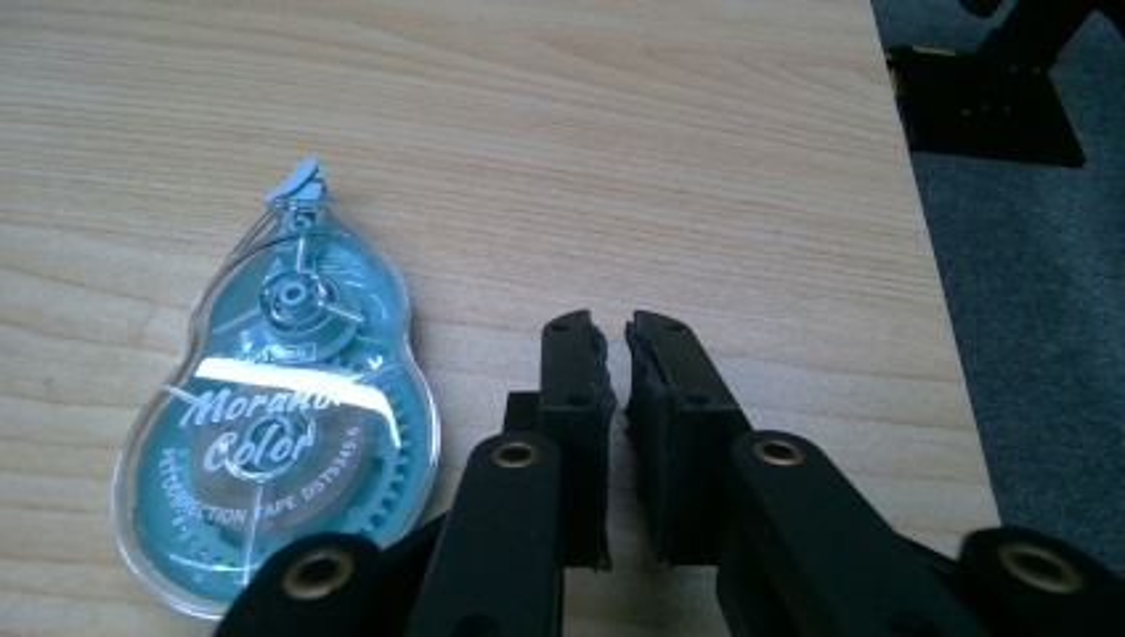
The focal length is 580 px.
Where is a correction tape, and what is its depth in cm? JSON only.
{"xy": [285, 439], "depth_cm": 9.4}
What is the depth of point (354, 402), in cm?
10.3
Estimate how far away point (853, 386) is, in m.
0.120
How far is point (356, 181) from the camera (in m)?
0.149
